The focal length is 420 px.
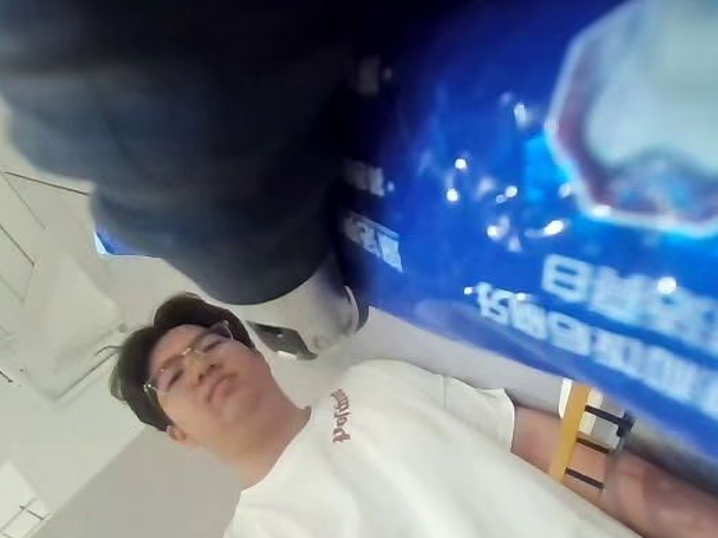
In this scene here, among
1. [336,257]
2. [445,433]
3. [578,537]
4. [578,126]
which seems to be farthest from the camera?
[445,433]

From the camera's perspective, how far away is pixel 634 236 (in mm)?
51

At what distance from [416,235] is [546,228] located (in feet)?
0.073

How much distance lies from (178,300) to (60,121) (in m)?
0.587

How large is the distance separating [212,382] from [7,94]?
0.494 metres

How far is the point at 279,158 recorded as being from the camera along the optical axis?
64 millimetres

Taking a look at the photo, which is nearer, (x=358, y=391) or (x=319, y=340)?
(x=319, y=340)

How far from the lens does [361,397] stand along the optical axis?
0.549m

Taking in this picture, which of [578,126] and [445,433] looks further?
[445,433]

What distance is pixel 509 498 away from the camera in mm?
407

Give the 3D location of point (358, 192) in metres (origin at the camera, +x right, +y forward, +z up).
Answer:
(0.000, 0.077, 0.014)

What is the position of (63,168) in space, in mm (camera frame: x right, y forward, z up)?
(-49, 69, 17)

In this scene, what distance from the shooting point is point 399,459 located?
0.459m

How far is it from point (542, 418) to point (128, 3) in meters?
0.525

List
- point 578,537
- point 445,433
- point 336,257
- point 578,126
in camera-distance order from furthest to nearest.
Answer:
1. point 445,433
2. point 578,537
3. point 336,257
4. point 578,126

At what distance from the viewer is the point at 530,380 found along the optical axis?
0.479 meters

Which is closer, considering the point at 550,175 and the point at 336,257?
the point at 550,175

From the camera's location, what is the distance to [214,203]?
0.064 m

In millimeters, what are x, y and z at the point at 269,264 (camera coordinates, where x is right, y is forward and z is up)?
(-17, 78, 1)

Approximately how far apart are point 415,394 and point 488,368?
0.317 feet

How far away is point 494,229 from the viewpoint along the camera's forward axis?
0.206 ft

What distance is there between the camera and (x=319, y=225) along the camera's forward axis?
79 mm

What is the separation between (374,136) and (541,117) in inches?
1.04
